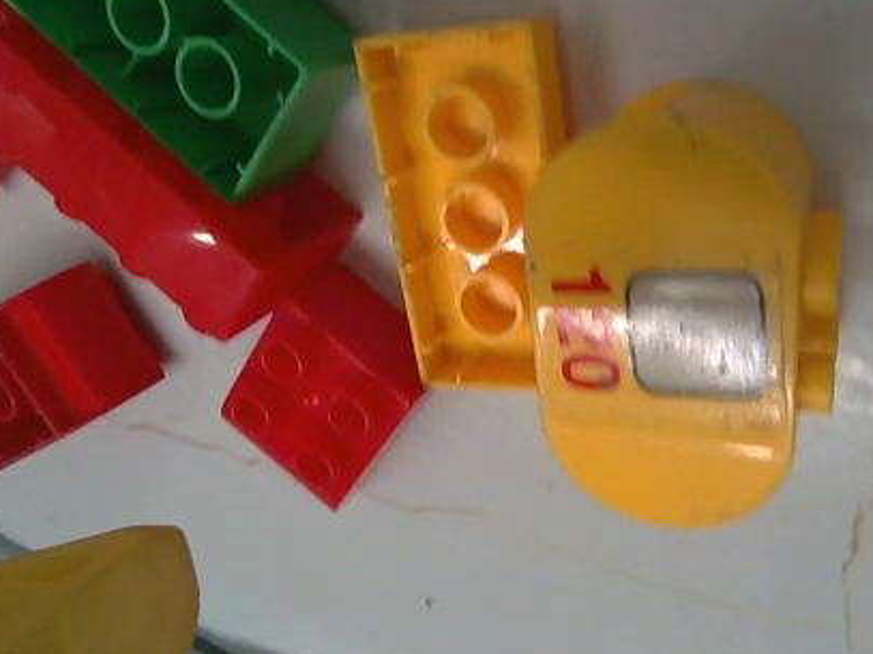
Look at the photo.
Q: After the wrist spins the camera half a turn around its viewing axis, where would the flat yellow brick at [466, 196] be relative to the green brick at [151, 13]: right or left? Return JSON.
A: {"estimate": "left"}
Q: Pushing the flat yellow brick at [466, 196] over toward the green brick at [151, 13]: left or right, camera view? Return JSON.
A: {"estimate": "left"}
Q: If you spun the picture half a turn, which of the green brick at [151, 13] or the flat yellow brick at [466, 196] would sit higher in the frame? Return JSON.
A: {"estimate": "the flat yellow brick"}
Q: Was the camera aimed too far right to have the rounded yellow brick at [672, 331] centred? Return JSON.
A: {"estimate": "no"}
